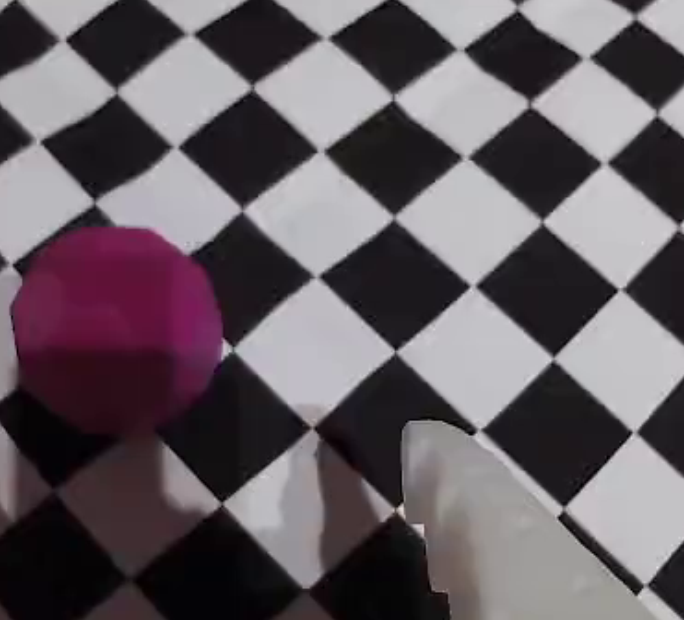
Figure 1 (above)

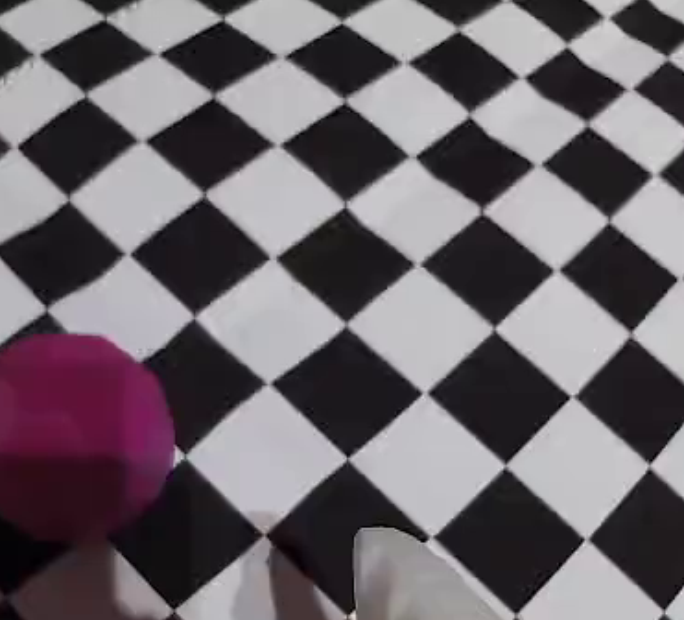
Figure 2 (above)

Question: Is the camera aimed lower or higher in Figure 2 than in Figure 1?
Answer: higher

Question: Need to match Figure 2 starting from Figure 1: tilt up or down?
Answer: up

